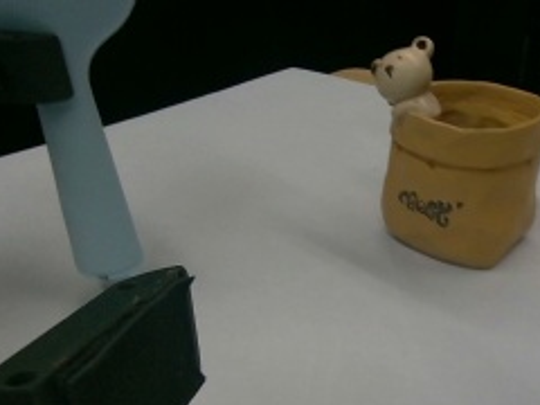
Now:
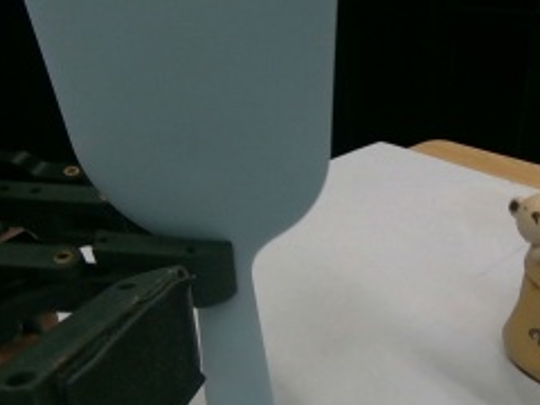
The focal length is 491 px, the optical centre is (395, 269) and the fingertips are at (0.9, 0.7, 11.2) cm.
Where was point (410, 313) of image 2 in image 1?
[299, 203]
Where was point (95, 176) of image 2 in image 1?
out of view
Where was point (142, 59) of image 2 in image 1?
out of view
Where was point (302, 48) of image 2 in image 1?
out of view
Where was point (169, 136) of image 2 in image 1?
out of view
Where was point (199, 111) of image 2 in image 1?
out of view
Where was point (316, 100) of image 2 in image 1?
out of view
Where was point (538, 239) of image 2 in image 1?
[396, 95]
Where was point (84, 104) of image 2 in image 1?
out of view
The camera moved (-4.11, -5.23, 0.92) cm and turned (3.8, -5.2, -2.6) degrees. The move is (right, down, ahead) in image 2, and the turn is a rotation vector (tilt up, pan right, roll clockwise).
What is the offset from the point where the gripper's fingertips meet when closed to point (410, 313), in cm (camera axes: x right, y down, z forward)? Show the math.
Match in image 1: (299, 203)
Lens distortion: small
With the camera's turn undone = (299, 203) rotated by (-3.8, 5.2, 2.6) degrees = (347, 233)
Parallax in y = 233 - 313 = -80 px
Pixels from centre = 233 - 269 = -36 px
Depth = (focal length * move down - pixels from centre * move ahead) / parallax = (491 * (-5.23) - (-36) * 0.92) / (-80) = (-2567.93 - (-33.12)) / (-80) = -2534.81 / (-80) = 31.7 cm
Right of the camera = (x - centre x) * depth / focal length = (410 - 395) * 31.7 / 491 = 1.0 cm
Down from the camera = (y - centre y) * depth / focal length = (313 - 269) * 31.7 / 491 = 2.8 cm
From the fingertips = (right, down, depth) - fingertips = (1.0, 2.8, 31.7) - (0.9, 0.7, 11.2) = (0.1, 2.1, 20.5) cm
If I closed now, would that point be between the fingertips? no
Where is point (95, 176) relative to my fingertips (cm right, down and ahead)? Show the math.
Match in image 1: out of view, so can't triangulate
Depth ~ 14.0 cm
Right of the camera = (x - centre x) * depth / focal length = (95 - 395) * 14.0 / 491 = -8.6 cm
Down from the camera = (y - centre y) * depth / focal length = (176 - 269) * 14.0 / 491 = -2.7 cm
From the fingertips = (right, down, depth) - fingertips = (-8.6, -2.7, 14.0) - (0.9, 0.7, 11.2) = (-9.5, -3.4, 2.8) cm
If I closed now, would that point be between the fingertips? no
